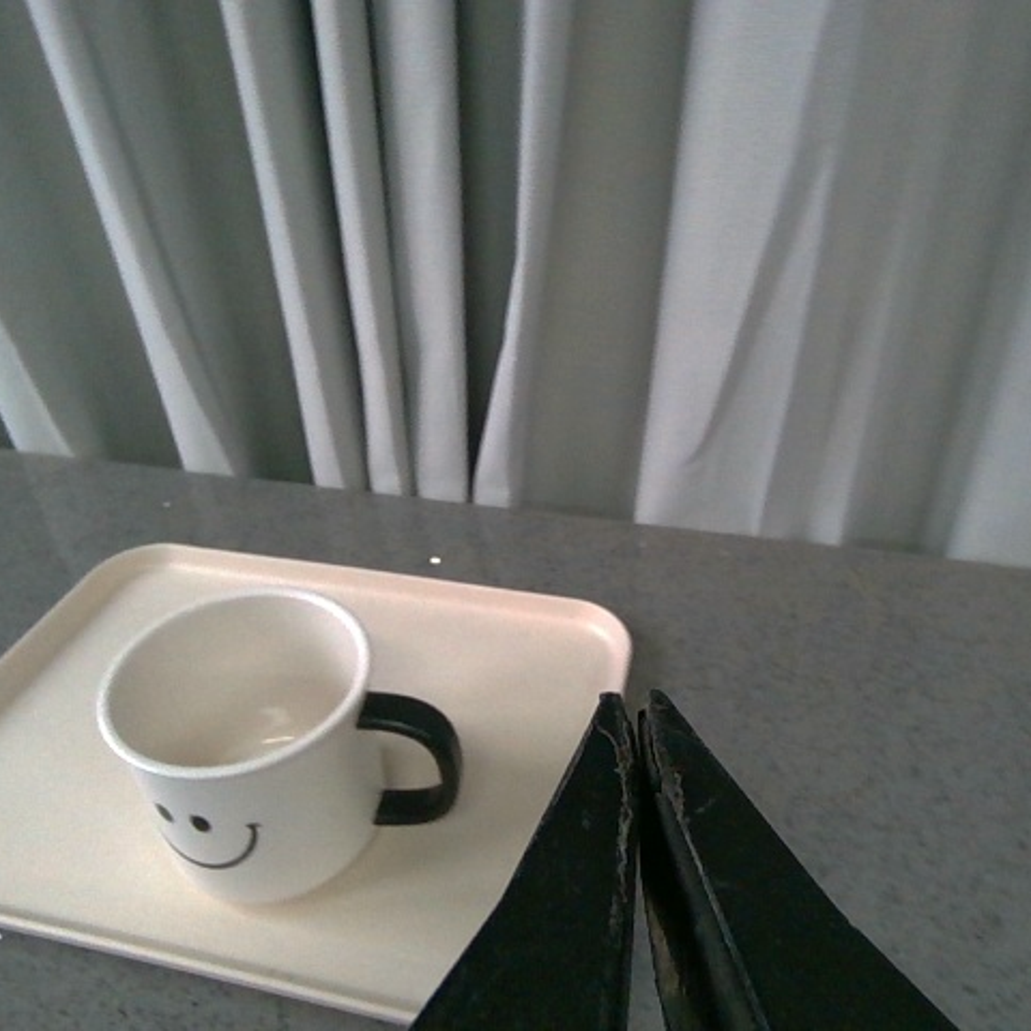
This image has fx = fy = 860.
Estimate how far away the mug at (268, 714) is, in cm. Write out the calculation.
Actual size ≈ 11.7 cm
Edge pixels: (202, 601), (352, 860)
Size in the image = sqrt((352 - 202)^2 + (860 - 601)^2) = 299 px
Depth = focal length * actual size / size in the image = 860 * 11.7 / 299 = 33.7 cm
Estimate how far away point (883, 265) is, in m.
0.419
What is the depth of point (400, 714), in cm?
30.8
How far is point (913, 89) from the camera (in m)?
0.366
